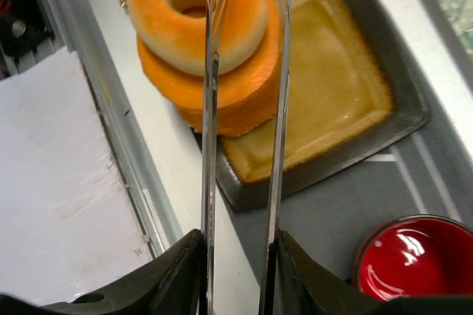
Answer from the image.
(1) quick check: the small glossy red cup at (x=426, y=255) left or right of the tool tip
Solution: Hmm, right.
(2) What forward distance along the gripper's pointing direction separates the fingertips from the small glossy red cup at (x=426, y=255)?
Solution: Around 6.3 centimetres to go.
